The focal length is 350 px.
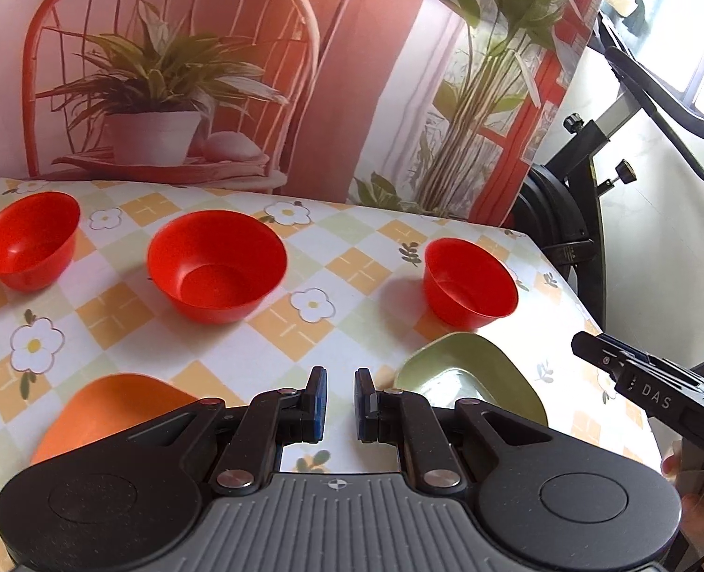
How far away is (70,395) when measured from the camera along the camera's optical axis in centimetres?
18.5

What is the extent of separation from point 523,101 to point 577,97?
51.2cm

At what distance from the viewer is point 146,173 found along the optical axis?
0.42 m

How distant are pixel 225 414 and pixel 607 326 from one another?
43.41 inches

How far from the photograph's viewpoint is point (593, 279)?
65.0 cm

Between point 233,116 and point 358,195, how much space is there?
0.26 meters

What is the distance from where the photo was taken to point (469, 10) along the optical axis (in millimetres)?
380

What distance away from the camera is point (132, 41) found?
0.27 metres

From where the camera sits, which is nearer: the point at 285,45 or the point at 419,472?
the point at 419,472

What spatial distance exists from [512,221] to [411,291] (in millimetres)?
584

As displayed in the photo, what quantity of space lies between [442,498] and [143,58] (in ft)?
1.58

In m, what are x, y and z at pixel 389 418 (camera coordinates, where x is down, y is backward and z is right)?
(0.041, -0.102, 0.012)

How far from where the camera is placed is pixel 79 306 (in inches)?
9.21

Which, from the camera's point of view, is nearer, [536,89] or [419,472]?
[419,472]

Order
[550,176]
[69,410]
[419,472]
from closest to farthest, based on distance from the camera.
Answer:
[419,472], [69,410], [550,176]

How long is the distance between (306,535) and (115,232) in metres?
0.36

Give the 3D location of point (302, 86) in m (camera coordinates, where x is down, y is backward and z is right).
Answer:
(-0.275, -0.421, -0.065)

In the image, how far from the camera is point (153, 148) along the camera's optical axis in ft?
1.33

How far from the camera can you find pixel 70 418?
154mm

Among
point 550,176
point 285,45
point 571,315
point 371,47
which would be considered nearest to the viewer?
point 285,45

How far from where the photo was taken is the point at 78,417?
0.526 ft

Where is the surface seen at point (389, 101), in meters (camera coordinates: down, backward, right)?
(-0.282, -0.483, 0.060)

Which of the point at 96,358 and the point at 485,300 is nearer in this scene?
the point at 96,358
